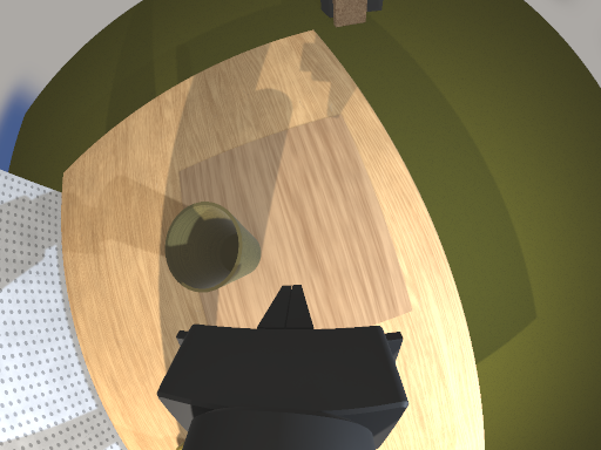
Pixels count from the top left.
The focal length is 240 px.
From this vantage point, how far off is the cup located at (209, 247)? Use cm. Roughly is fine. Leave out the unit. 25
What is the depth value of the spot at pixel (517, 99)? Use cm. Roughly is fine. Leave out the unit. 102
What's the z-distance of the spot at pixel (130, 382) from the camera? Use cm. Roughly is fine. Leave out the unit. 26
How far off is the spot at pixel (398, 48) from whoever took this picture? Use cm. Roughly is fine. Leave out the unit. 117
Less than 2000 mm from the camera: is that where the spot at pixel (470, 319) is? yes
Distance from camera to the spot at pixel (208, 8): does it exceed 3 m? no
